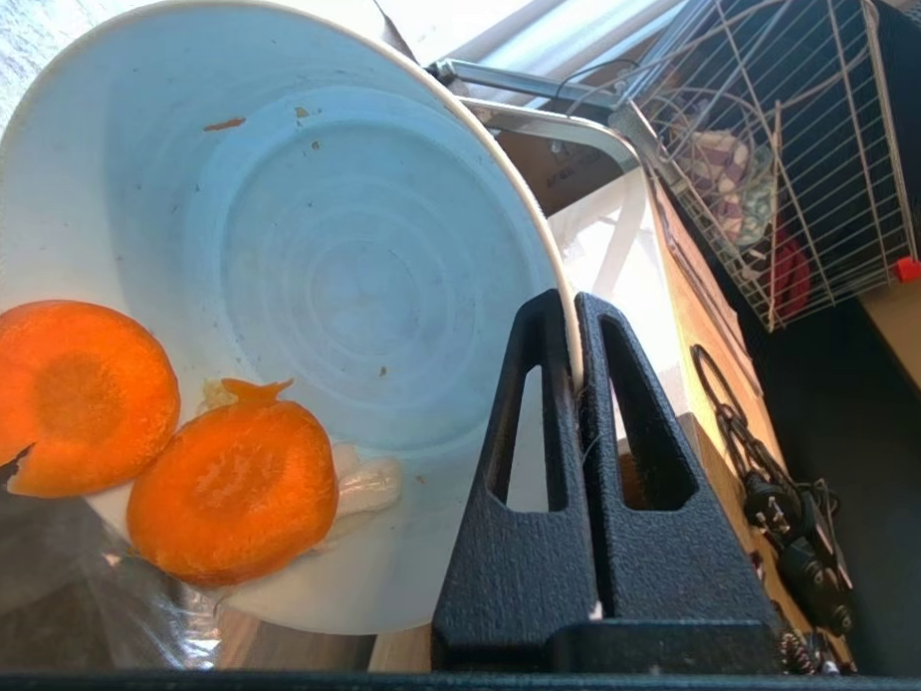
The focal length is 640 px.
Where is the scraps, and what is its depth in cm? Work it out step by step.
Location: (148, 441)
Opposite edges: (63, 301), (63, 497)
Size in the image = 497 − 301 = 196 px
Actual size ≈ 4.2 cm
Depth = focal length × actual size / size in the image = 640 × 4.2 / 196 = 13.7 cm
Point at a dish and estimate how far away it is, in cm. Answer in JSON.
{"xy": [316, 273], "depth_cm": 16.3}
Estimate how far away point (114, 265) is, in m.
0.147
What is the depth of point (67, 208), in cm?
13.4
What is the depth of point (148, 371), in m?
0.144
